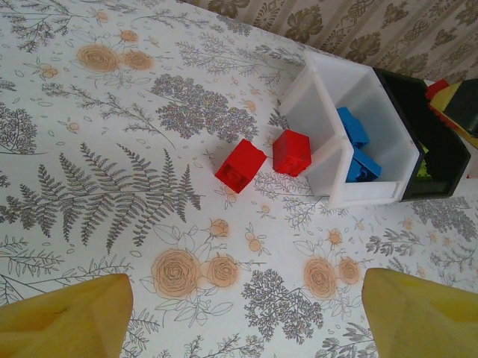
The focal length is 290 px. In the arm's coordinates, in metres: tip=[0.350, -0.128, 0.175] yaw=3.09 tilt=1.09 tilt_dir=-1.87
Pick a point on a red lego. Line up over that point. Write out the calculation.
Red lego: at (243, 163)
Going straight down, the gripper lands at: (156, 332)
Error right in the image ~ 0.055 m
Error up in the image ~ 0.145 m
Image right, in the arm's axes = (cos(yaw), sin(yaw)) = (cos(3.09), sin(3.09)) = (-0.999, 0.052)
Image up, in the arm's axes = (-sin(yaw), cos(yaw)) = (-0.052, -0.999)
Move = error right * image right + error up * image up = 0.055 * (-0.999, 0.052) + 0.145 * (-0.052, -0.999) = (-0.062, -0.142) m
Goal = tip + move = (0.350, -0.128) + (-0.062, -0.142) = (0.288, -0.270) m
Distance to move = sqrt((-0.062)**2 + (-0.142)**2) = 0.155 m
Lined up before the move (within 0.02 m)? 0.155 >= 0.02, so no
